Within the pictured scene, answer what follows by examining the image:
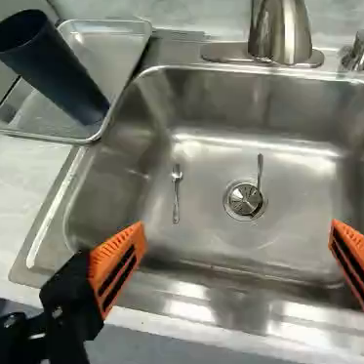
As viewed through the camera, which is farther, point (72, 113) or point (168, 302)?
point (72, 113)

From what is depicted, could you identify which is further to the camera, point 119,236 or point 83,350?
point 119,236

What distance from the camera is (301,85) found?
0.437 meters

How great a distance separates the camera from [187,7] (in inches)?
19.88

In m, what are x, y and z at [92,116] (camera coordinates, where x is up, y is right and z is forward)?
(0.123, -0.163, 0.481)

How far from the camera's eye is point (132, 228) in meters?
0.177

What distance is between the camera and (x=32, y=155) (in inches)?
19.55

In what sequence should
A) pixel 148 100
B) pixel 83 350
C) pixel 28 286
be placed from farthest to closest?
pixel 148 100, pixel 28 286, pixel 83 350

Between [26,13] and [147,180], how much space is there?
14.48 inches

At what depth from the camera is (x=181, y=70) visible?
513mm

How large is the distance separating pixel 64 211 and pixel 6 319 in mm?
328

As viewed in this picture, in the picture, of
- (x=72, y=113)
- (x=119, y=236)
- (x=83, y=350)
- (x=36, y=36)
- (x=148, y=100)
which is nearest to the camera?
(x=83, y=350)

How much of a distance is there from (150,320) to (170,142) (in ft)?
1.437

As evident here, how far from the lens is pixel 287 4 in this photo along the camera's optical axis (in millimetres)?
220

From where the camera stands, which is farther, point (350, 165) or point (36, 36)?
point (350, 165)

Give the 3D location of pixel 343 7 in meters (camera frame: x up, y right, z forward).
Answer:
(0.347, 0.314, 0.389)

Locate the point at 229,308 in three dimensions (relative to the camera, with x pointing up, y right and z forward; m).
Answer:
(-0.167, 0.063, 0.309)

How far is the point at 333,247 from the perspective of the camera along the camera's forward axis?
15.5 cm

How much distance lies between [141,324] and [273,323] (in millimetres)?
175

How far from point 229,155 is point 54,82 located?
401 mm

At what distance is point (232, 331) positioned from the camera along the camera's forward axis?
0.298 meters

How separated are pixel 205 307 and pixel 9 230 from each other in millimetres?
338

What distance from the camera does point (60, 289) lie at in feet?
0.417
